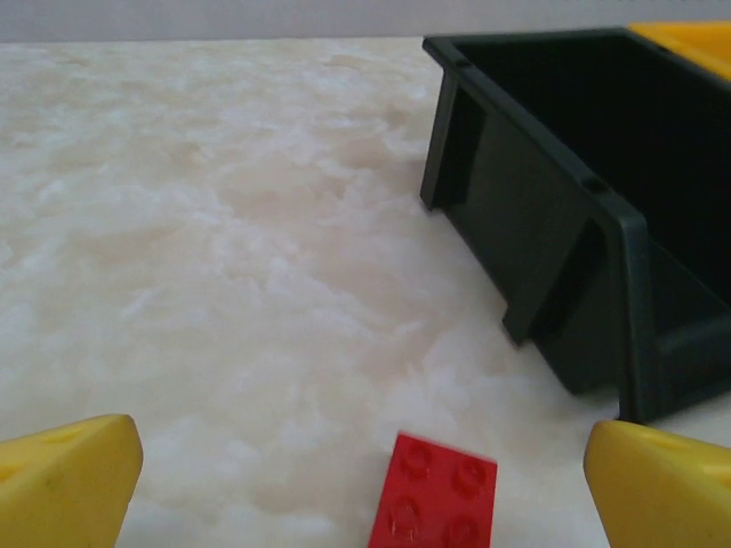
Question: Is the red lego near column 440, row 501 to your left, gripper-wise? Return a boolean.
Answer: False

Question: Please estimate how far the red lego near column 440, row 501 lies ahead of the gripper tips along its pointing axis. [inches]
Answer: 0.7 in.

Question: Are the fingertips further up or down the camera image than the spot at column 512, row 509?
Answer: Up.

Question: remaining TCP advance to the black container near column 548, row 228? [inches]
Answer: 3.2 in.

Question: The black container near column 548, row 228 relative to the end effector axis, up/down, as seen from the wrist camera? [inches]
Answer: Up: 0.7 in.

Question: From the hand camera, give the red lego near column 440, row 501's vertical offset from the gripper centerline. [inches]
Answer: Down: 1.6 in.

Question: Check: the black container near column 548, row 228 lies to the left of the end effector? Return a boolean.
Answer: False

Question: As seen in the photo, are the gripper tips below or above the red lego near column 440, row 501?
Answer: Above.

